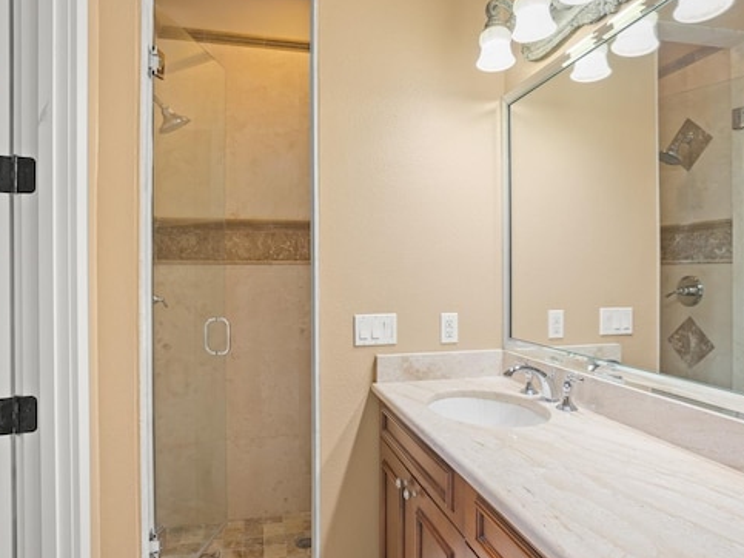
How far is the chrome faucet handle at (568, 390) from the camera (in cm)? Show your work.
Edges: (573, 375), (566, 411)
True span ~ 11.7 cm
Span in pixels = sqrt((573 - 566)**2 + (411 - 375)**2) = 37 px
Focal length ~ 470 px
Depth = focal length * true span / span in pixels = 470 * 11.7 / 37 = 148.6 cm
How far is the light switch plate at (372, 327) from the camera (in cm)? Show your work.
Edges: (353, 329), (397, 329)
True span ~ 17.4 cm
Span in pixels = 397 - 353 = 44 px
Depth = focal length * true span / span in pixels = 470 * 17.4 / 44 = 185.9 cm
